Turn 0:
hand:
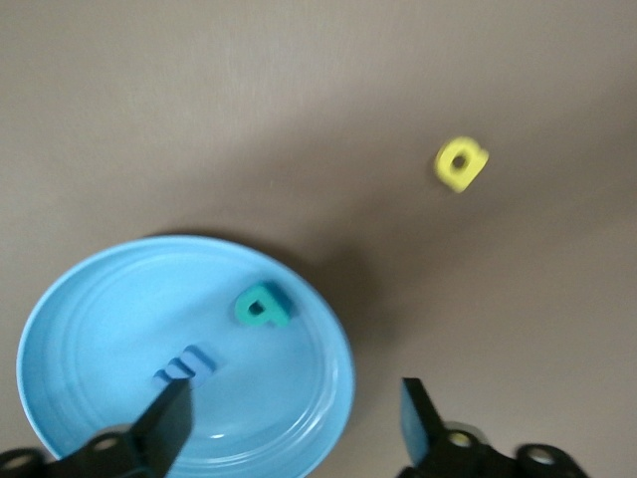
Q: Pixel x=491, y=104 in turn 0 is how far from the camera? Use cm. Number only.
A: 21.9
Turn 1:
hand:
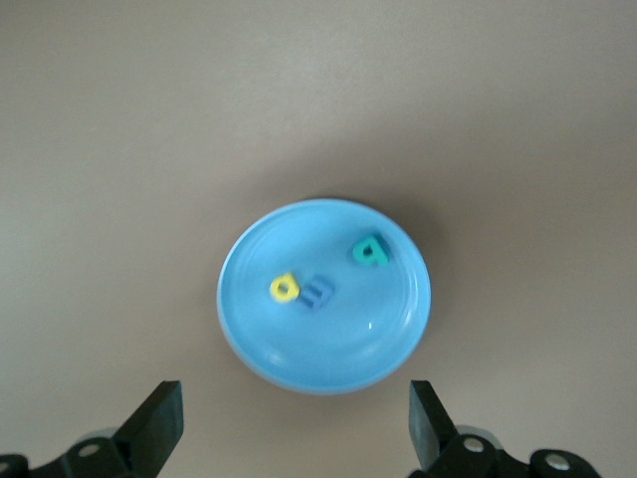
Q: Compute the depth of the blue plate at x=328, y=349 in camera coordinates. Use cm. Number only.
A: 39.3
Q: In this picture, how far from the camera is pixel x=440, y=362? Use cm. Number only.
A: 40.5
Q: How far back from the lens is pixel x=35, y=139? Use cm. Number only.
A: 33.8
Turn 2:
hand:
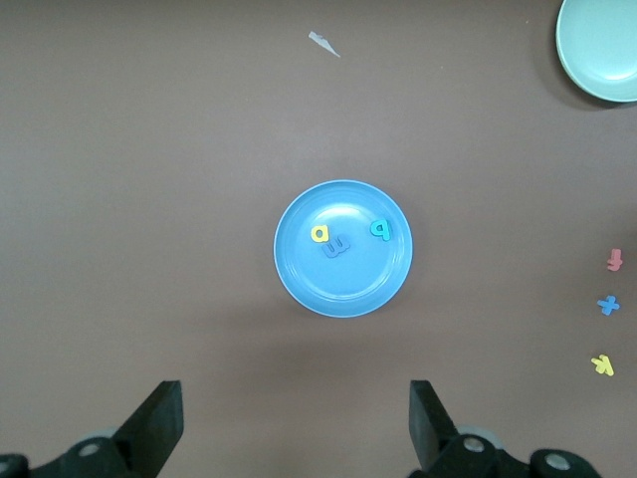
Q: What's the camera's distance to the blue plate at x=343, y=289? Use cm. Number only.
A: 57.3
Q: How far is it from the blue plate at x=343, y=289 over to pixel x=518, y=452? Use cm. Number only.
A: 38.2
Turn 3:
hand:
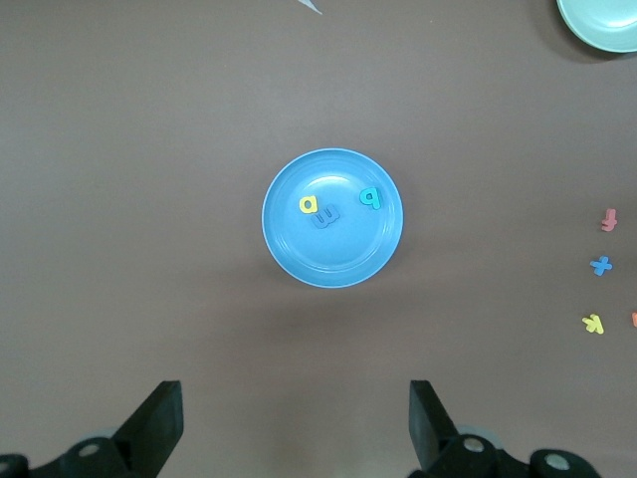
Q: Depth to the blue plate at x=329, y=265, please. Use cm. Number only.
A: 57.1
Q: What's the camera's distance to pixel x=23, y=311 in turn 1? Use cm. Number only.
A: 39.0
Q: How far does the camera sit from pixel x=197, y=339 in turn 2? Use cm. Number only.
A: 58.3
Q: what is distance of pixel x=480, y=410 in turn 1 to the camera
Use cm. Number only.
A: 42.3
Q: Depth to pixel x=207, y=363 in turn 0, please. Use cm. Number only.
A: 25.0
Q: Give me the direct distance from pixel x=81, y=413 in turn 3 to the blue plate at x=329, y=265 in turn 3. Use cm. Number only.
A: 46.8
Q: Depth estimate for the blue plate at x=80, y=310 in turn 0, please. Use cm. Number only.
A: 22.6
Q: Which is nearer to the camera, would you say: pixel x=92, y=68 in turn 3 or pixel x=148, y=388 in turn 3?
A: pixel x=92, y=68 in turn 3
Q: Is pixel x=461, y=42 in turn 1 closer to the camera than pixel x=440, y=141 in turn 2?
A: yep
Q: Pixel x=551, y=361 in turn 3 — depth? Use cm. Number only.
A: 61.2
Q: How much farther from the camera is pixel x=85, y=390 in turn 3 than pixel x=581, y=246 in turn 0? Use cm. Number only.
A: 35.8
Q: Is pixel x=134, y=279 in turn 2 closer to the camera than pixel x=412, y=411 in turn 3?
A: nope
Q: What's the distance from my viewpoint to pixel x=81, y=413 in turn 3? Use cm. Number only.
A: 61.4
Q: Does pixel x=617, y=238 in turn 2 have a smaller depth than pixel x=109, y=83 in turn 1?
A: nope
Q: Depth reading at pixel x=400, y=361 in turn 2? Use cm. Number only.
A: 58.9
